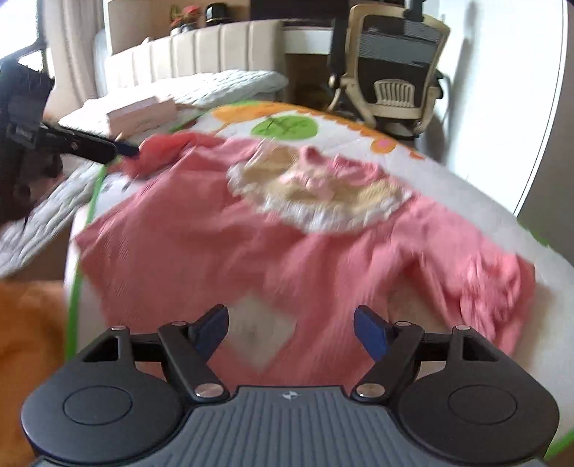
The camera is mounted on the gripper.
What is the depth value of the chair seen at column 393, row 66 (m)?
0.966 m from the camera.

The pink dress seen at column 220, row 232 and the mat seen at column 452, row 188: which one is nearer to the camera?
It looks like the pink dress is nearer.

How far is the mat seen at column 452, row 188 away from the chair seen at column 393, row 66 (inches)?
About 36.7 in, straight-line.

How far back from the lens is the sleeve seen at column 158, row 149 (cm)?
41.9 cm or so.

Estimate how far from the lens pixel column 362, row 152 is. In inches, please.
The camera is 17.3 in from pixel column 362, row 152.

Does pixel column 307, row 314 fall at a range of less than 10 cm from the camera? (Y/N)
N

